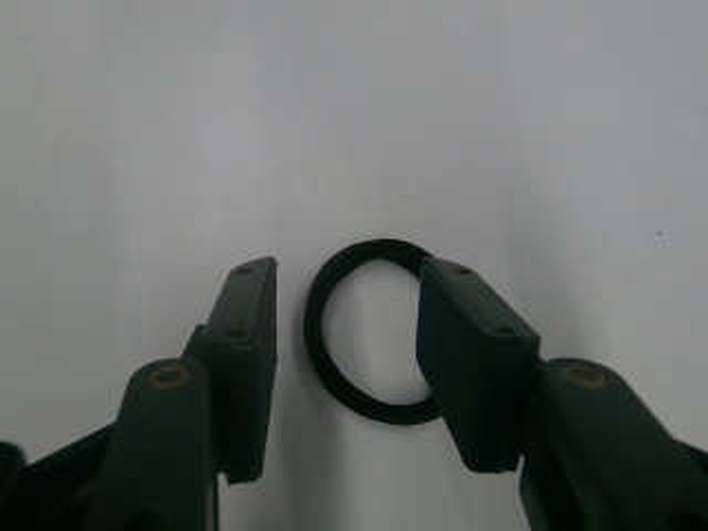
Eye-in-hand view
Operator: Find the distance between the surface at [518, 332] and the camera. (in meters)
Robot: In this image, the depth of the surface at [518, 332] is roughly 0.074 m.
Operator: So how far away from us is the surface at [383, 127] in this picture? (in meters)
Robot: In this image, the depth of the surface at [383, 127] is roughly 0.141 m.
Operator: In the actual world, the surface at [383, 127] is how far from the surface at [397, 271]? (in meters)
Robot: The surface at [383, 127] and the surface at [397, 271] sit about 0.042 m from each other.
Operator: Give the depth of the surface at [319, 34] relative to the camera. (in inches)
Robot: The surface at [319, 34] appears at a camera distance of 5.6 in.
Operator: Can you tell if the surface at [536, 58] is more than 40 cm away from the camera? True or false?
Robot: false
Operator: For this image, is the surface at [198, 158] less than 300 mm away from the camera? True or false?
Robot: true
